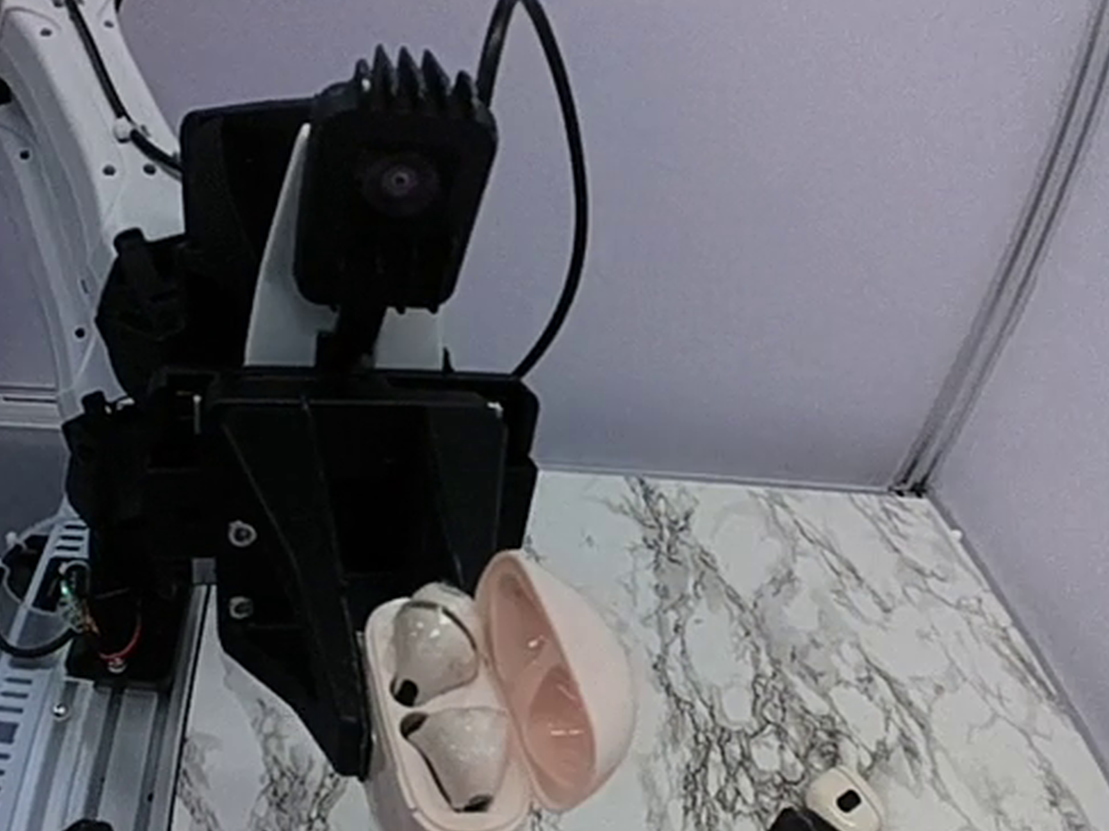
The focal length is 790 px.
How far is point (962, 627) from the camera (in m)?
0.58
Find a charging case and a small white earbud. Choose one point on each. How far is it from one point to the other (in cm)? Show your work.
Charging case: pixel (554, 663), depth ~ 12.0 cm
Small white earbud: pixel (463, 743), depth ~ 11.4 cm
Offset across the image ~ 1.8 cm
Depth offset = 12.0 - 11.4 = 0.6 cm
Straight-line distance = sqrt(offset across the image**2 + depth offset**2) = sqrt(1.8**2 + 0.6**2) = 1.9 cm
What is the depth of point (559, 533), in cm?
61.2
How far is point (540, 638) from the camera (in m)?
0.12
